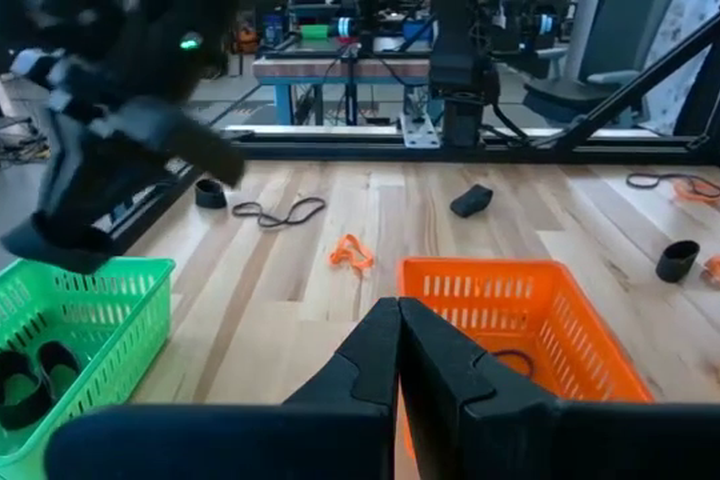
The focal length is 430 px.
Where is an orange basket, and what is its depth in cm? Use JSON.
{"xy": [514, 302], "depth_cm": 30.1}
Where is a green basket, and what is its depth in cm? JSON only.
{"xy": [99, 312], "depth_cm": 31.0}
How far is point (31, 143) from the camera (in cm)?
356.5
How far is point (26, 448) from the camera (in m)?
0.17
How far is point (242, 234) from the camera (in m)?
0.45
